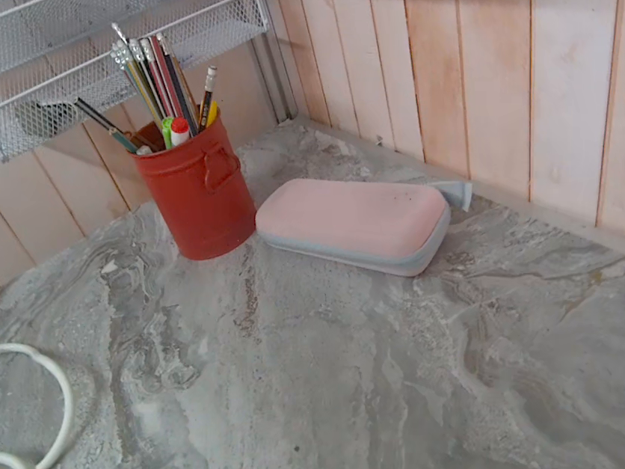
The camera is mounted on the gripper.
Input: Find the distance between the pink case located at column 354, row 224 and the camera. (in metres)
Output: 0.415 m.
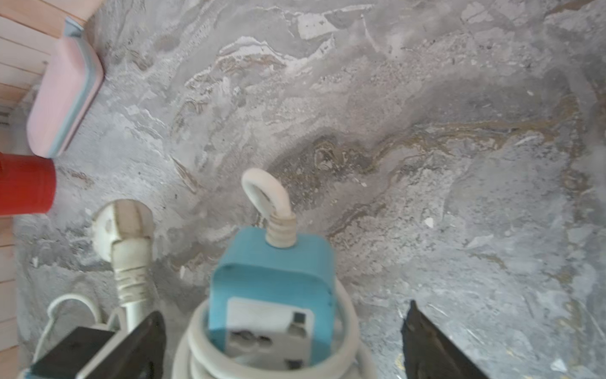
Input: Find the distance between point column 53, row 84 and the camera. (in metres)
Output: 0.364 m.
